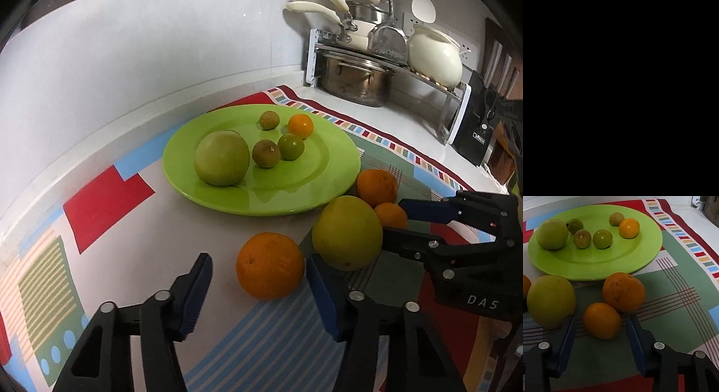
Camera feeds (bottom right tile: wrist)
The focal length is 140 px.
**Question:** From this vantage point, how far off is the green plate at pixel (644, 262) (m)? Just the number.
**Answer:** 0.169

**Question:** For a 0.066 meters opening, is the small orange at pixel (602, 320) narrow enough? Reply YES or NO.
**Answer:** YES.

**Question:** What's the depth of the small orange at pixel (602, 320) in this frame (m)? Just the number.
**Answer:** 0.117

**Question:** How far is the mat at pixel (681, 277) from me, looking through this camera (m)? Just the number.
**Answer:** 0.173

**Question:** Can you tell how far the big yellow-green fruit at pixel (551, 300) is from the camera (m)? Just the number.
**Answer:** 0.116

